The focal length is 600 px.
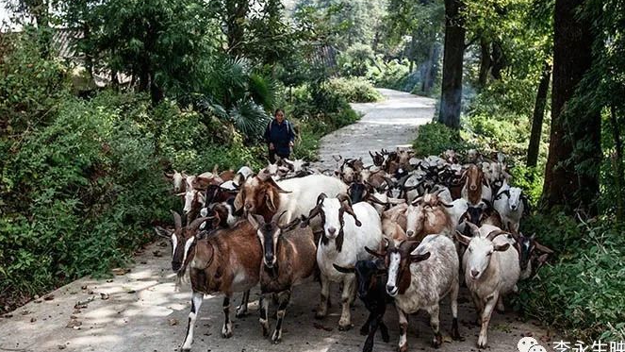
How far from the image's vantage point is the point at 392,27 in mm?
27866

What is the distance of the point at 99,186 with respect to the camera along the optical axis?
8.65 m

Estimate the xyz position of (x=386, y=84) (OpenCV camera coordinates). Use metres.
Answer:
(7.81, -9.61, 63.16)

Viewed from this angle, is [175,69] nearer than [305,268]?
No

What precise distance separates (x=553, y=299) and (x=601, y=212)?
234cm

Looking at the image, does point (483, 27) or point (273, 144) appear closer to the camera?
point (273, 144)

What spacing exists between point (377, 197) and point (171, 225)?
382cm

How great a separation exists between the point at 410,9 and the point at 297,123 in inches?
334

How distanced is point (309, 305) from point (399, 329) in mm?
1161

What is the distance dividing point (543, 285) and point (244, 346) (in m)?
3.12

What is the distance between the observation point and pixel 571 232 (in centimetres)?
720

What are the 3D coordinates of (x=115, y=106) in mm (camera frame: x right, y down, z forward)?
(-3802, -1346, 11439)

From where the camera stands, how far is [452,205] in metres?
7.19

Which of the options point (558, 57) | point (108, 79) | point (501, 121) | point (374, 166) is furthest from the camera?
point (501, 121)

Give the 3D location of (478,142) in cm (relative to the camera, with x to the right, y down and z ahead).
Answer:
(583, -119, 2126)

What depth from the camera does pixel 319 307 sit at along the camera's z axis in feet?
21.1

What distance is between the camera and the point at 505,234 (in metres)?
6.02

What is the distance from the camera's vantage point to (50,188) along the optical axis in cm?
774

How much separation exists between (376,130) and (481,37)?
5.77 meters

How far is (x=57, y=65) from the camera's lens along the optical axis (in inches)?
365

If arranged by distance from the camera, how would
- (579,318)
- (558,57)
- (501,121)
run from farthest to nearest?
(501,121) → (558,57) → (579,318)

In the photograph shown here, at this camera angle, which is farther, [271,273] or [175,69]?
[175,69]

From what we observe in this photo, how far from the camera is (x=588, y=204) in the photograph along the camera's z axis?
27.6 feet
